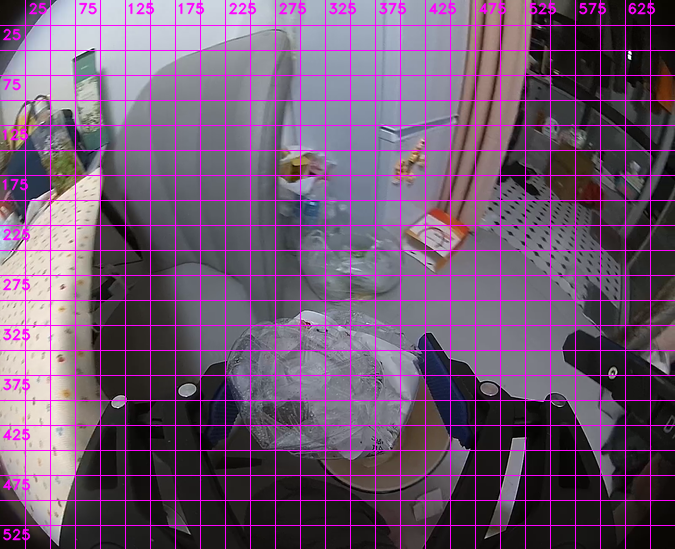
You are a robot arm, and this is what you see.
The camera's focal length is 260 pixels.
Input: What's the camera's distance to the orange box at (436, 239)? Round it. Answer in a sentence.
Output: Along the camera's viewing axis, the orange box at (436, 239) is 106 cm out.
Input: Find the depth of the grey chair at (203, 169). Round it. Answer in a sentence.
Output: From where the picture was taken, the grey chair at (203, 169) is about 39 cm away.
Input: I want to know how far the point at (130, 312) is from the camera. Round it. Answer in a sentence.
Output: The z-distance from the camera to the point at (130, 312) is 46 cm.
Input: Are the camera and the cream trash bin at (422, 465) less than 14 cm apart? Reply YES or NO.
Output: NO
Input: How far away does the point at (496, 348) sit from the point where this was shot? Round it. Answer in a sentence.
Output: Along the camera's viewing axis, the point at (496, 348) is 84 cm out.
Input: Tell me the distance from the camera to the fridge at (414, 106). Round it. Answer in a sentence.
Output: The camera sees the fridge at (414, 106) at a depth of 65 cm.
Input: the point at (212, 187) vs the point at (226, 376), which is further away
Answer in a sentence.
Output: Seen from the camera, of the point at (212, 187) and the point at (226, 376) the further one is the point at (212, 187).
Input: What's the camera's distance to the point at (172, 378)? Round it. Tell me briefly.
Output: The point at (172, 378) is at a depth of 38 cm.
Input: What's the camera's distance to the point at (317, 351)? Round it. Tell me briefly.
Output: The point at (317, 351) is at a depth of 9 cm.
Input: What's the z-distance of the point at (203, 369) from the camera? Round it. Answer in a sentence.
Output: The point at (203, 369) lies at roughly 39 cm from the camera.
